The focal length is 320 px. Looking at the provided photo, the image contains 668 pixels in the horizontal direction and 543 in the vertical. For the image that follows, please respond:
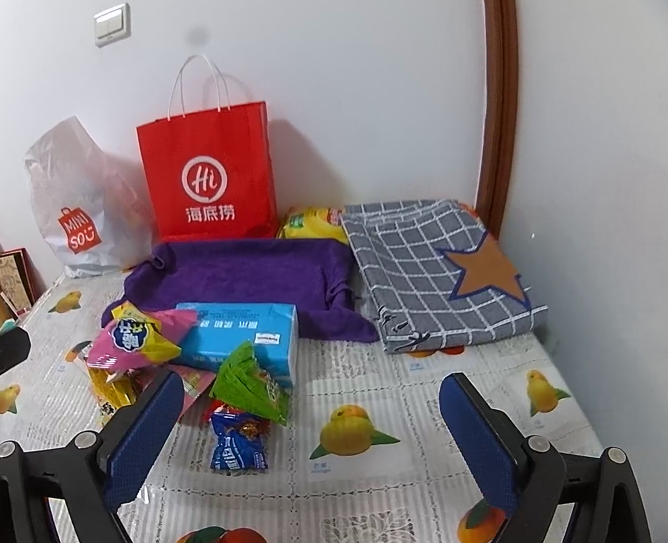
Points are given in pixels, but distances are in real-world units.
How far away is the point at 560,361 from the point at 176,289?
0.685m

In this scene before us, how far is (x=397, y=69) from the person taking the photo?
53.6cm

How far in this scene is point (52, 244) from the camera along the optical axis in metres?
0.470

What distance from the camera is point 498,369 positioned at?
352 millimetres

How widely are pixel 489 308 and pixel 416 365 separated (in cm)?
14.3

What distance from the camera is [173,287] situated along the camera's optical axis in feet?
1.612

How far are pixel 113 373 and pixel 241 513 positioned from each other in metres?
0.183

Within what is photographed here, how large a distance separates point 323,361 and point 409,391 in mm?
108

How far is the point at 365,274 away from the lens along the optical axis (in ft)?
1.449

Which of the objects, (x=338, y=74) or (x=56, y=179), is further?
(x=338, y=74)

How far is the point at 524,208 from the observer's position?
567 millimetres

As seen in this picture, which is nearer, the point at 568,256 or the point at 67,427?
the point at 67,427

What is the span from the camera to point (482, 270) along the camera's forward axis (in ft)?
1.569

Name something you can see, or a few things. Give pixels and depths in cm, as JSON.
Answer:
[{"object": "yellow bag", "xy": [310, 224], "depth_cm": 59.0}, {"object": "star", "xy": [487, 269], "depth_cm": 47.7}, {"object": "blue packet", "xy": [237, 443], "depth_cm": 24.9}, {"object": "pink bag", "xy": [138, 341], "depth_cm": 25.5}]

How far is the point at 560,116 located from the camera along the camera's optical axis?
1.334 feet

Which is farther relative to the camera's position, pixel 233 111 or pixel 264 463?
pixel 233 111

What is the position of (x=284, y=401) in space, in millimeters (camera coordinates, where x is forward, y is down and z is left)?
(308, 133, 49)

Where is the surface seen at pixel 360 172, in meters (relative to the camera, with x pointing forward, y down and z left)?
(0.644, -0.206, -0.057)
